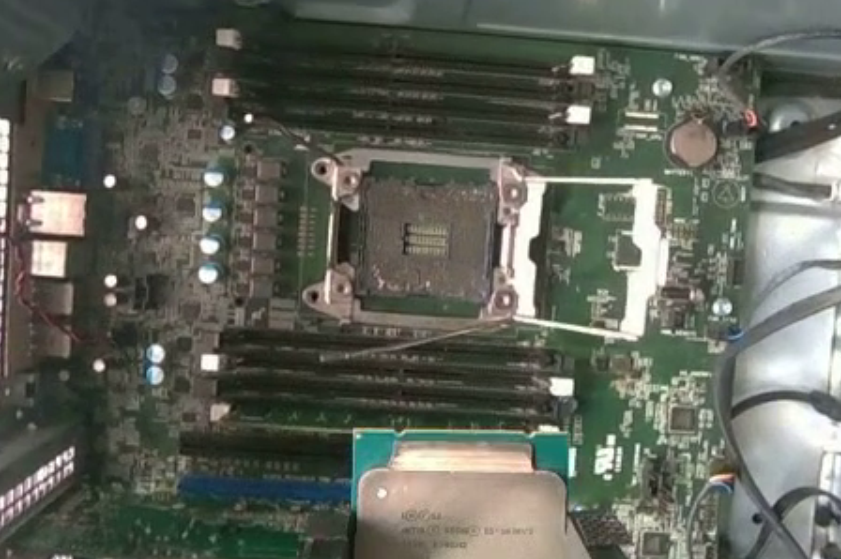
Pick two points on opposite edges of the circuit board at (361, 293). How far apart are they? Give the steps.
True size ≈ 28.8 cm
Opposite edges: (87, 284), (738, 307)
Apparent size = √((738 - 87)² + (307 - 284)²) = 651 px
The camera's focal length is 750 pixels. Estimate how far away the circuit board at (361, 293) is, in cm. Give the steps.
Depth = focal length × true size / apparent size = 750 × 28.8 / 651 = 33.2 cm
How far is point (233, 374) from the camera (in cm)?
32.3
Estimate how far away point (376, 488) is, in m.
0.148
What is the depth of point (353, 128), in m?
0.323
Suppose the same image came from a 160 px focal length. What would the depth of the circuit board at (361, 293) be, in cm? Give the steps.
Depth = focal length × true size / apparent size = 160 × 28.8 / 651 = 7.1 cm
